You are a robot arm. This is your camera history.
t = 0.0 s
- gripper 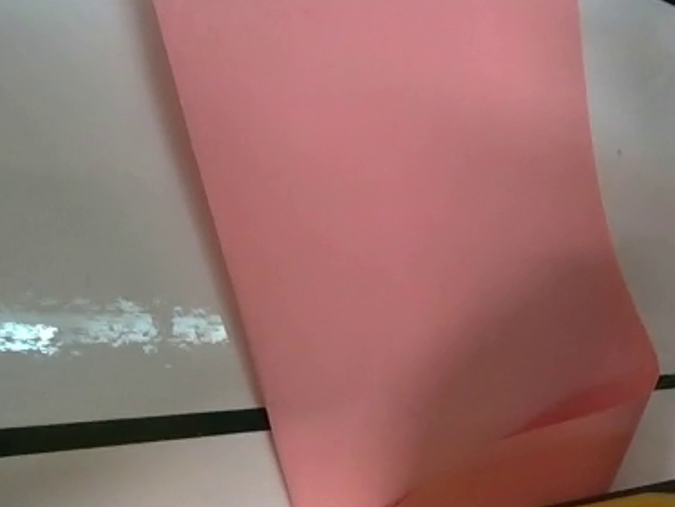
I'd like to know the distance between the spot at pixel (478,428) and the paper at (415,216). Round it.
~5 cm
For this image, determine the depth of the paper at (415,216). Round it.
~14 cm
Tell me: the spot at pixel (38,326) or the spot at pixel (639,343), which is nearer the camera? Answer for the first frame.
the spot at pixel (38,326)
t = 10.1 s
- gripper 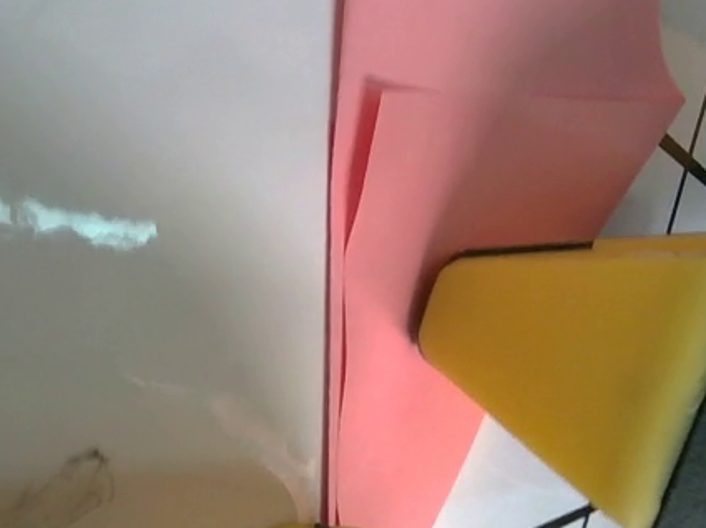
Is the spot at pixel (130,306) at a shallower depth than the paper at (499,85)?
yes
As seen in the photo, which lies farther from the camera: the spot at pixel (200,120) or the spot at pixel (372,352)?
the spot at pixel (372,352)
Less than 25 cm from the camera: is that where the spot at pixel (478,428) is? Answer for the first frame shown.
yes
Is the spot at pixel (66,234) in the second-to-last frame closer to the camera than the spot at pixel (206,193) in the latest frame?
no
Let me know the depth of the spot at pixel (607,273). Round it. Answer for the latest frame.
~8 cm
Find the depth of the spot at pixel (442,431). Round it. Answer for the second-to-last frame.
~14 cm
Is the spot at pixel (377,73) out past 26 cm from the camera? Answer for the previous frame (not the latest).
no
